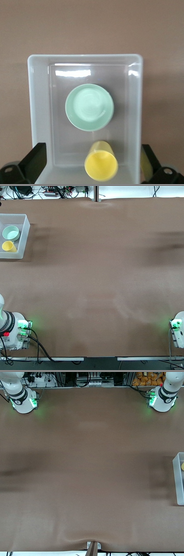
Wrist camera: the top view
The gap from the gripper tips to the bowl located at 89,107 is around 11 in.
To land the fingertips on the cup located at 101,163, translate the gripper 0 in to the right, 6 in down and 10 in forward.
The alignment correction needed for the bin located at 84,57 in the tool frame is 1 in to the left and 5 in up.
